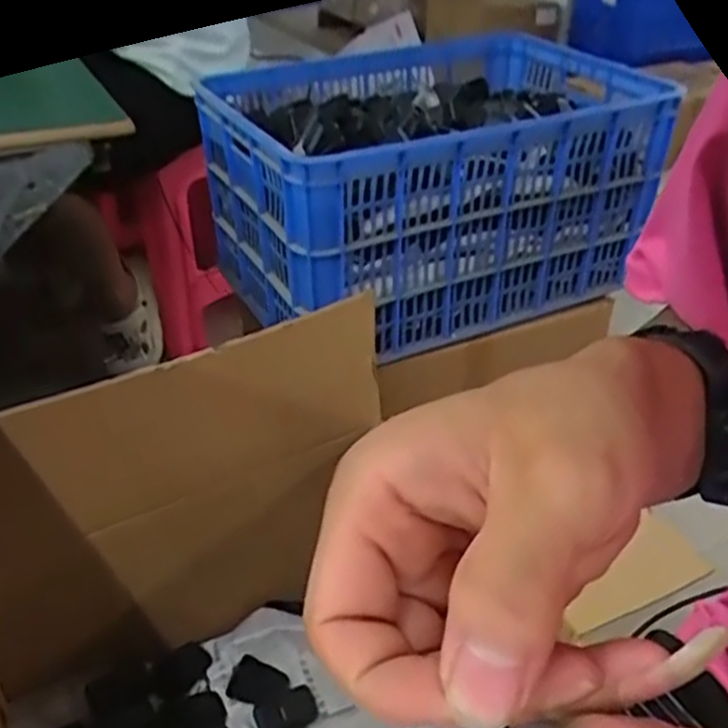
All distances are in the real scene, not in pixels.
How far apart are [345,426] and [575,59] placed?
2.203 feet

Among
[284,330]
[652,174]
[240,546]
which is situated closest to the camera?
[284,330]

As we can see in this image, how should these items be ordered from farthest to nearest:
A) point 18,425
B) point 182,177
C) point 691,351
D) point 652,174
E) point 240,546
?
point 182,177, point 652,174, point 240,546, point 18,425, point 691,351

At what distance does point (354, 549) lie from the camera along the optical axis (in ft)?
0.589

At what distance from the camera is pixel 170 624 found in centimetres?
88.5

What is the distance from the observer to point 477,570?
0.163 meters

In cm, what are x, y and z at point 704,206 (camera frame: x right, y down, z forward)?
(13.7, -6.3, 30.1)

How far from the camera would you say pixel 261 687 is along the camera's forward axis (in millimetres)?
850

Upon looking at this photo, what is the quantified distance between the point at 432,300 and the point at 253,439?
0.310 meters

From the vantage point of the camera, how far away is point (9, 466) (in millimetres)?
673

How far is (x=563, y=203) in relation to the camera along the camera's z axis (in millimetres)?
995

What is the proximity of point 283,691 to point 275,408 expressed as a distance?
0.328 metres

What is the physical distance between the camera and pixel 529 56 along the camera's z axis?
1197 mm

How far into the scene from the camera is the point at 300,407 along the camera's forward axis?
2.686ft

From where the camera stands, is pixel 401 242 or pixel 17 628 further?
pixel 401 242

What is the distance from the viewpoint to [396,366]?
3.185 feet

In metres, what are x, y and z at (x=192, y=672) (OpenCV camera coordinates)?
(-0.202, 0.364, 0.882)

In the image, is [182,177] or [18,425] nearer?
[18,425]

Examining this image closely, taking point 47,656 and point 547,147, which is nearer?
point 47,656

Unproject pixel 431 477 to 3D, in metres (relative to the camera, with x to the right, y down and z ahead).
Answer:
(0.017, 0.028, 0.183)

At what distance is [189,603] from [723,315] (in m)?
0.734

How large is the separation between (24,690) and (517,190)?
817 millimetres

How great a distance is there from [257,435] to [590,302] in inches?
21.87
